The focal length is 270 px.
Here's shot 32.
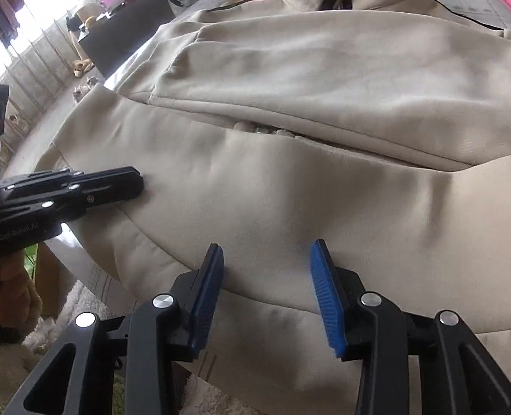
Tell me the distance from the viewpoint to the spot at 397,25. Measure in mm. Around 176 millimetres.
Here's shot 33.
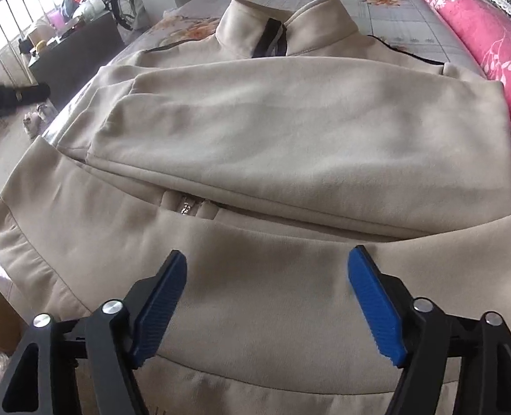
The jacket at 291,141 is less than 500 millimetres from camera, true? Yes.
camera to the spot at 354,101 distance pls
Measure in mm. Around 200 millimetres.
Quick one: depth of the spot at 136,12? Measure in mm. Around 1419 millimetres.
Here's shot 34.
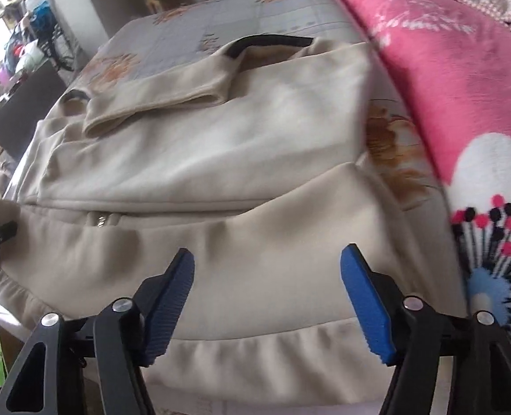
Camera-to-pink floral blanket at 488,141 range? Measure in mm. Around 151 millimetres.
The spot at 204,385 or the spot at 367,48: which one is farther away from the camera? The spot at 367,48.
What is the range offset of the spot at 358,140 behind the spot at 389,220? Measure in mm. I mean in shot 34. Around 32 millimetres.
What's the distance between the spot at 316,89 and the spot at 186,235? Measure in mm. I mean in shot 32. Around 130 millimetres.
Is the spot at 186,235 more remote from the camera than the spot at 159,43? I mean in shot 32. No.
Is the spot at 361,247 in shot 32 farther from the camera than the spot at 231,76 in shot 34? No.
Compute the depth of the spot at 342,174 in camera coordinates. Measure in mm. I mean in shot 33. Around 158 millimetres.
